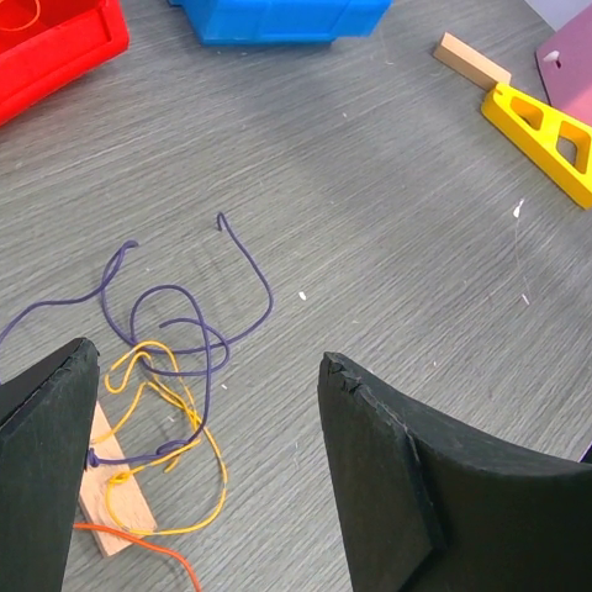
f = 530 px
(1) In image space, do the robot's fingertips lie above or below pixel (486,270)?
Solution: Below.
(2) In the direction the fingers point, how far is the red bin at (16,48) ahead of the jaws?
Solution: Approx. 201mm.
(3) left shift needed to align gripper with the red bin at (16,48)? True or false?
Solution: true
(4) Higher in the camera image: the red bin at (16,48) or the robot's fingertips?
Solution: The red bin at (16,48).
